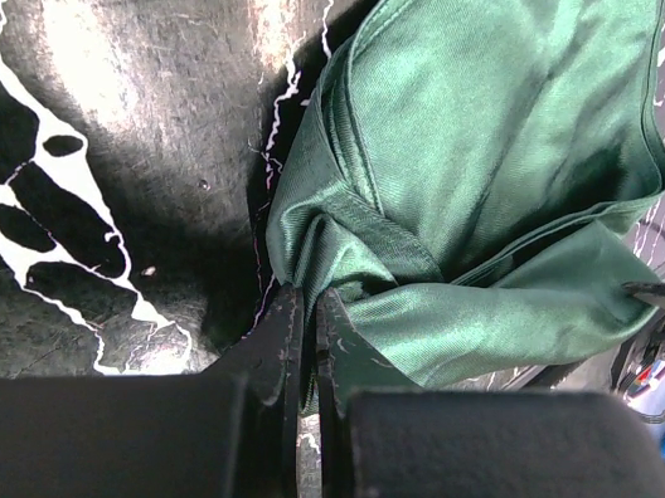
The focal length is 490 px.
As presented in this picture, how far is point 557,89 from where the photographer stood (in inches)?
8.26

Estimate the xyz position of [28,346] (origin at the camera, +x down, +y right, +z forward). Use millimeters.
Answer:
(23, -71, 112)

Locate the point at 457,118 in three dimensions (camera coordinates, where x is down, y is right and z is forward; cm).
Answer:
(-4.7, 4.5, 17.5)

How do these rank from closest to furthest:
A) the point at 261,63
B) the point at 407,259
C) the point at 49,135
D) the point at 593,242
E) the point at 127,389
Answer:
the point at 127,389 < the point at 49,135 < the point at 261,63 < the point at 407,259 < the point at 593,242

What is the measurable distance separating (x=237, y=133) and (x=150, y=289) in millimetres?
46

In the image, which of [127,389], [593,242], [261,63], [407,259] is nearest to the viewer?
[127,389]

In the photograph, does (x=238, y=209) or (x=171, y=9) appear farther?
(x=238, y=209)

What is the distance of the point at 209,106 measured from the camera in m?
0.116

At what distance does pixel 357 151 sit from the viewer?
0.146 metres

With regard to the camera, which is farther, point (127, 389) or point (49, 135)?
point (49, 135)

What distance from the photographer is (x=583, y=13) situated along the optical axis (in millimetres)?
200

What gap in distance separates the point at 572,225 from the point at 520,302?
0.072m

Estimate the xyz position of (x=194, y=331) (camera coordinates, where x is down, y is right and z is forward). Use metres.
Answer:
(0.024, -0.040, 0.141)

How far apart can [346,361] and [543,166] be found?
0.174 meters

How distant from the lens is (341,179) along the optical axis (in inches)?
5.59

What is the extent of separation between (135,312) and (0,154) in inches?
1.97

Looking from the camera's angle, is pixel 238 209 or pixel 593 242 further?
pixel 593 242

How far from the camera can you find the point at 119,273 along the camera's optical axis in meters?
0.119

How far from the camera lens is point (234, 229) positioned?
0.135 metres

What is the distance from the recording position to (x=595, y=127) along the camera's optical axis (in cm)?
24.3

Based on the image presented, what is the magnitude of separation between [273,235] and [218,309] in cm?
2.7

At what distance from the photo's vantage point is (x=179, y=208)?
0.122 m

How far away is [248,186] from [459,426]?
102 millimetres
